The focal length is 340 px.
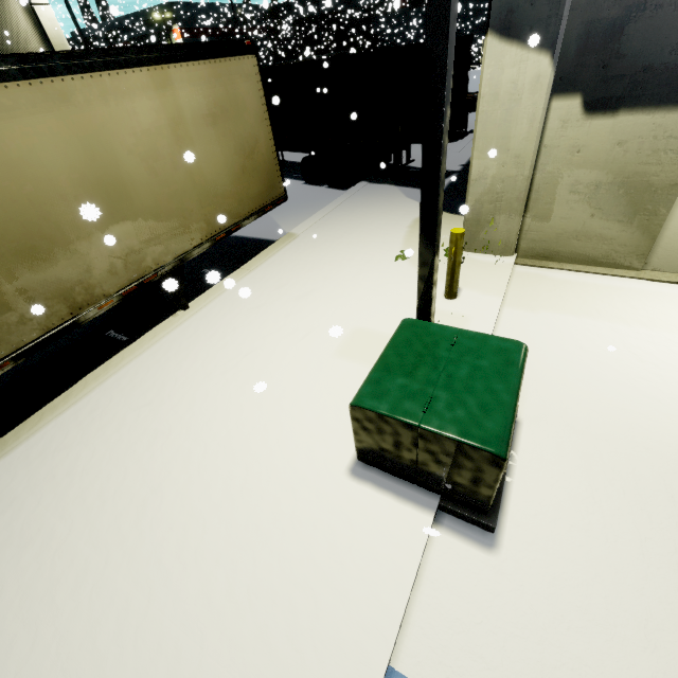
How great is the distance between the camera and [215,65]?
560cm

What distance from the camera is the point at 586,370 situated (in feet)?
14.4

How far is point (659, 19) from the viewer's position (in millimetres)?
4172

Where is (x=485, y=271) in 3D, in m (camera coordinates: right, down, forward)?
(2.70, -1.24, 6.24)

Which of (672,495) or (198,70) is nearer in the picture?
(672,495)

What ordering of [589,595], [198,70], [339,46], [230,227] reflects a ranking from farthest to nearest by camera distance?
[339,46]
[230,227]
[198,70]
[589,595]

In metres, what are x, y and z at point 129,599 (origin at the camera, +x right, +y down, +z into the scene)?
(-1.79, 2.23, 2.91)

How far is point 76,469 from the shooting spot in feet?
13.1

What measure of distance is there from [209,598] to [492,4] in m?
7.66

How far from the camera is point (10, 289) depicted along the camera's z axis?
13.1 feet

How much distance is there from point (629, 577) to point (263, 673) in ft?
9.68

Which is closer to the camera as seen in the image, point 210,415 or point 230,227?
point 210,415

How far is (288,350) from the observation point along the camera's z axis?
5184mm

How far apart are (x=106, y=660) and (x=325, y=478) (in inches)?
85.0

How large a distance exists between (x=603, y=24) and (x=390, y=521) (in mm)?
6610

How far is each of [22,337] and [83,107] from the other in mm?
2942

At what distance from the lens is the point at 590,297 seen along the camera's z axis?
18.2ft

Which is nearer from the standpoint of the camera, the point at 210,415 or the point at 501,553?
the point at 501,553

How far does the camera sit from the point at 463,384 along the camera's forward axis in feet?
9.88

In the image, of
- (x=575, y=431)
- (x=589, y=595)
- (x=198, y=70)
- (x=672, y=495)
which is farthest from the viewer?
(x=198, y=70)

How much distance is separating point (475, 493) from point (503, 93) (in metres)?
5.66

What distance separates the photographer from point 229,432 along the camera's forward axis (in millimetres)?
4117

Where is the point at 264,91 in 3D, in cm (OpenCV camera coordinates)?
(-146, -483, 661)
